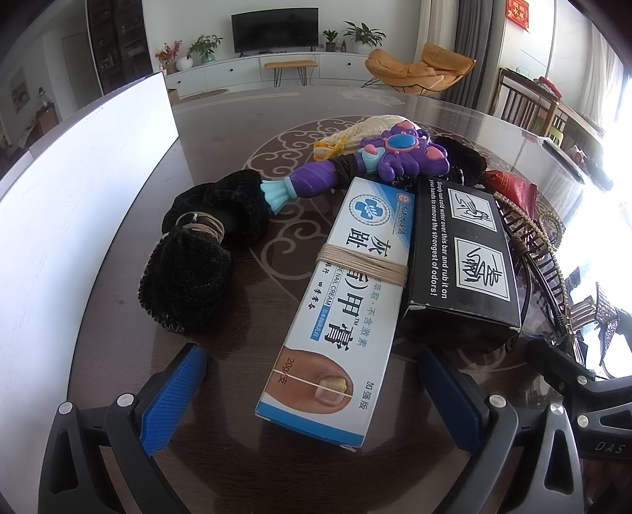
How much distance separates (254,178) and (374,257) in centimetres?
9.0

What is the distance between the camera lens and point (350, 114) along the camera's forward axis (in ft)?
1.02

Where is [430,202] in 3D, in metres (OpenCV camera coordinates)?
(0.064, -0.031, 0.129)

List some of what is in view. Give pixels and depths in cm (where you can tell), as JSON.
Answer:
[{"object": "purple toy", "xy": [357, 166], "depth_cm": 15.3}, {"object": "white bin", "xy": [71, 220]}, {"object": "cream box", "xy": [349, 301], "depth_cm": 10.0}, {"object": "black scrunchie", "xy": [194, 269], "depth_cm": 10.4}, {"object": "black box", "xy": [464, 256], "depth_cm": 10.5}, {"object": "table", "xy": [235, 474], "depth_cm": 7.4}]

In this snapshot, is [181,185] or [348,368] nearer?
[348,368]

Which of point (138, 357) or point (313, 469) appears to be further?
point (138, 357)

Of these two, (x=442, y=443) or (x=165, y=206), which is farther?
(x=165, y=206)

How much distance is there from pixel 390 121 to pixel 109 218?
0.25 m

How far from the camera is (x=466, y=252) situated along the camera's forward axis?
0.11 metres

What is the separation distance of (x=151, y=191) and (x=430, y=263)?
0.24m

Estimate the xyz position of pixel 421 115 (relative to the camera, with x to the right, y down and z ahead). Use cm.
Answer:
(17.2, -23.4, 34.0)

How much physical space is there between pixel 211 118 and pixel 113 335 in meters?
0.33

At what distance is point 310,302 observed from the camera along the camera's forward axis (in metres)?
0.10

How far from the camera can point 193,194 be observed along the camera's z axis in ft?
0.45

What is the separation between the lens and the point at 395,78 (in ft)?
4.68

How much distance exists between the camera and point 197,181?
0.669 feet

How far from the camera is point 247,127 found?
0.28m

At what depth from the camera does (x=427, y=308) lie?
0.300 ft
